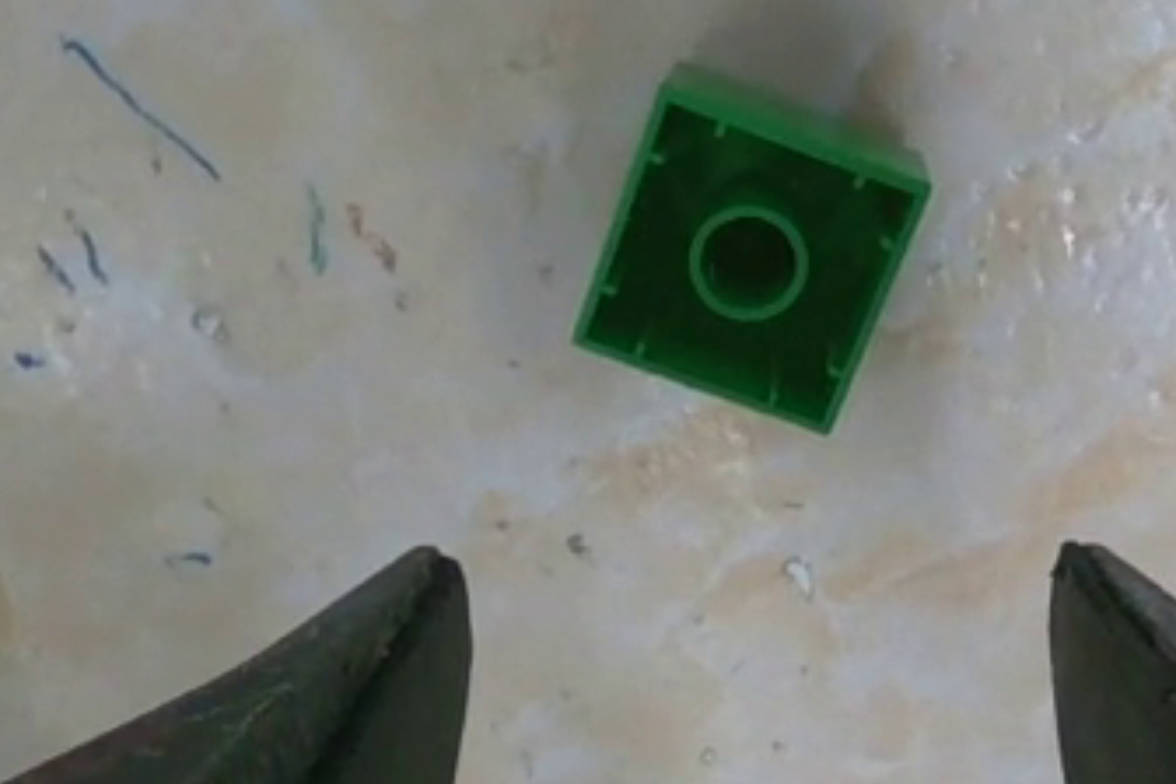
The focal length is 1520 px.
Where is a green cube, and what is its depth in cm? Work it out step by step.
Pixel: (771, 201)
Edges: (699, 388), (804, 113)
Size in pixels = √((804 − 699)² + (388 − 113)²) = 294 px
Physical size ≈ 3.4 cm
Depth = focal length × physical size / size in pixels = 1520 × 3.4 / 294 = 17.6 cm
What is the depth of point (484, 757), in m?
0.218
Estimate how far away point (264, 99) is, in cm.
18.7
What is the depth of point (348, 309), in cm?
19.6
